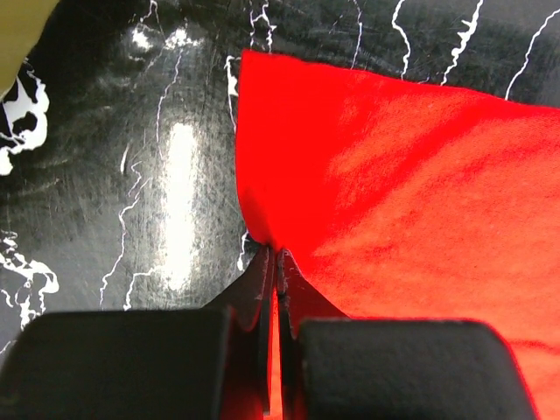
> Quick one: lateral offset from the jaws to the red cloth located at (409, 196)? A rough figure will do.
6 cm to the right
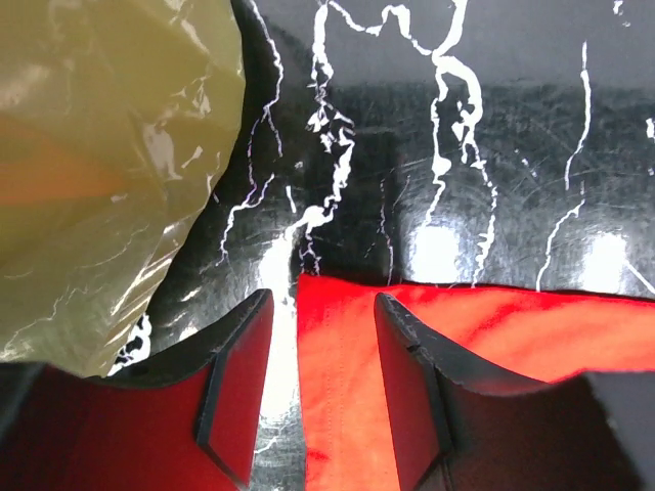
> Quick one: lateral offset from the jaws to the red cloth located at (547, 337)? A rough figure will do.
10 cm to the right
